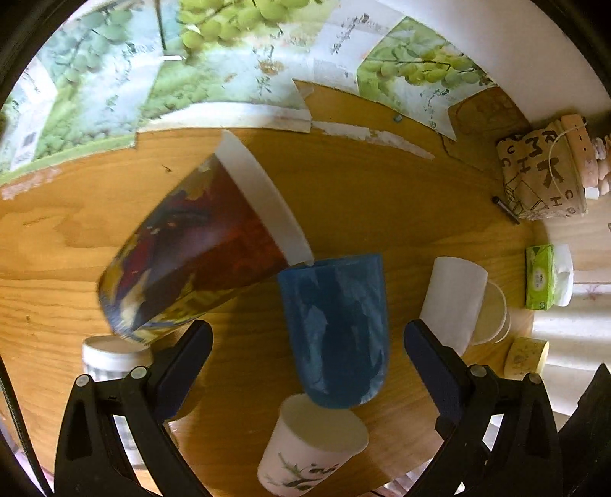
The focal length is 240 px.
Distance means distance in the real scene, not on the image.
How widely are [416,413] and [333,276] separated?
236 mm

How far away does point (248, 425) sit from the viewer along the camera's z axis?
0.159m

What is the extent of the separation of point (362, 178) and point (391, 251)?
0.071 m

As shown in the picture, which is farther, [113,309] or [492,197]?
[492,197]

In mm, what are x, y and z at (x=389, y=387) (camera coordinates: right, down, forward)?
(85, 135, 202)

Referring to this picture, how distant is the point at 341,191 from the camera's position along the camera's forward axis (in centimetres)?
19.2

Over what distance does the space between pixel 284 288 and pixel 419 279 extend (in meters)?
0.149

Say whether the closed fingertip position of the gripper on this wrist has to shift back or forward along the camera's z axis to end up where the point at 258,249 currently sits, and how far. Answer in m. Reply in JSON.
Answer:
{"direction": "back", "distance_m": 0.032}

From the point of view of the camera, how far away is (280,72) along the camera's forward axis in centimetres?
17.7

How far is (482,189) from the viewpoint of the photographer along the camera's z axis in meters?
0.268

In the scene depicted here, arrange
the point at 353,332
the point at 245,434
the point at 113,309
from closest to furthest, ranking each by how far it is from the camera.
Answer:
the point at 113,309 → the point at 353,332 → the point at 245,434

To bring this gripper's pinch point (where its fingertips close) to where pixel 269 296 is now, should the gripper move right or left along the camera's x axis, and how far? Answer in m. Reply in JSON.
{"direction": "left", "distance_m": 0.027}

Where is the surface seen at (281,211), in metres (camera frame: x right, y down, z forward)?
(-0.010, -0.017, 0.092)

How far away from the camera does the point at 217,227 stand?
0.296ft

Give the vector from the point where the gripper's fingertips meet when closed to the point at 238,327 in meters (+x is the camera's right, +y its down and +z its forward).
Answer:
(-0.050, 0.019, 0.032)

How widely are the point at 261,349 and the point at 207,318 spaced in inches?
1.85

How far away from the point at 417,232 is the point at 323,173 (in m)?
0.112

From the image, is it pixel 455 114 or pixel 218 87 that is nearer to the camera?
pixel 218 87

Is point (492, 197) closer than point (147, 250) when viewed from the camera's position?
No

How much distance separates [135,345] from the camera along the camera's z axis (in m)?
0.105

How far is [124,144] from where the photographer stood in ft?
0.443

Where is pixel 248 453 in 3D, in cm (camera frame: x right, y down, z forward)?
(-5.4, 18.4, 15.6)

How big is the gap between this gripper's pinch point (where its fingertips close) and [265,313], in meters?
0.049

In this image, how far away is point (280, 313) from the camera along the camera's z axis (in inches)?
6.79

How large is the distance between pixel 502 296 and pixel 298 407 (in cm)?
22.4

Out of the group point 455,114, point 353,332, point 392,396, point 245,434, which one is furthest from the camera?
point 455,114

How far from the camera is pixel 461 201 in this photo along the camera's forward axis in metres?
0.246
